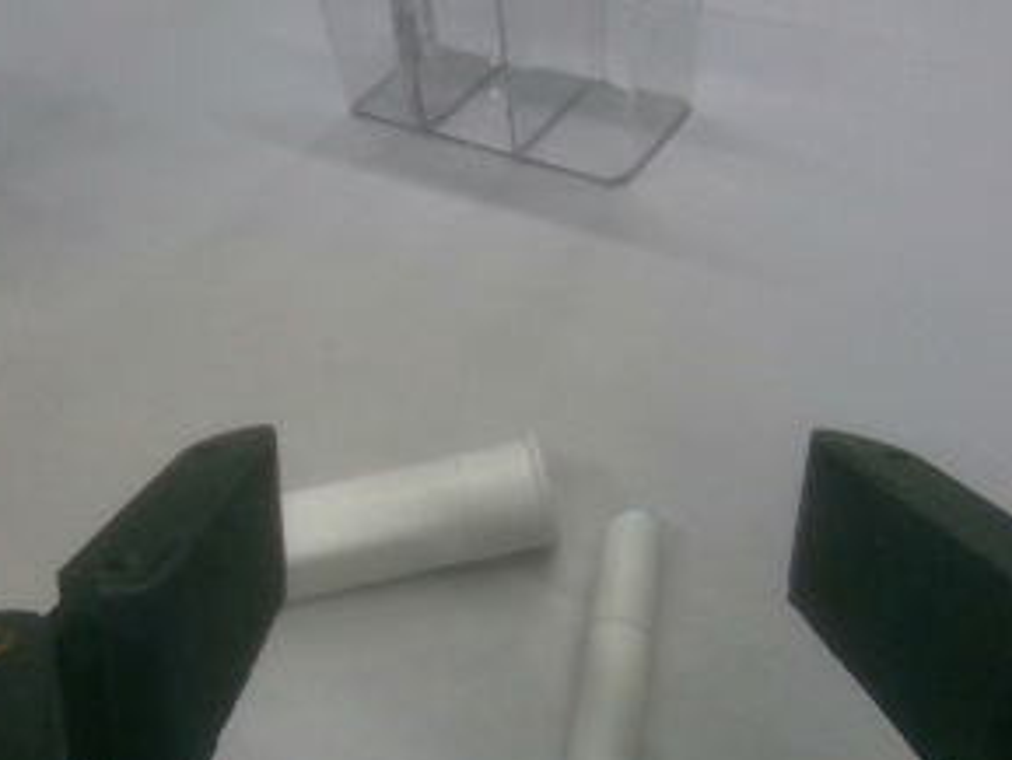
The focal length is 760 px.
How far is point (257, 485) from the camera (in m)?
0.088
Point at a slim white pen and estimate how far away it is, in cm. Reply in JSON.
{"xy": [611, 667], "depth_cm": 15.2}
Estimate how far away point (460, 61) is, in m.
0.256
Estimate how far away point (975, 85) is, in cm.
26.8
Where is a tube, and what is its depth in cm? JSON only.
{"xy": [414, 516], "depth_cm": 16.2}
